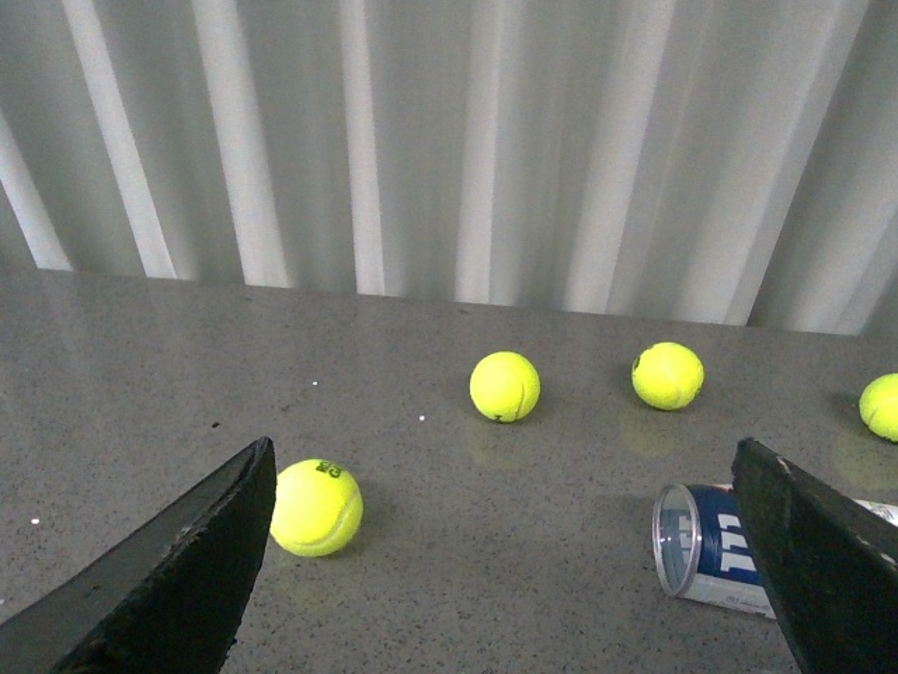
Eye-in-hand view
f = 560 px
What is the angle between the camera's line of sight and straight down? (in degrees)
60
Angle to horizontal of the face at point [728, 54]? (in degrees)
84
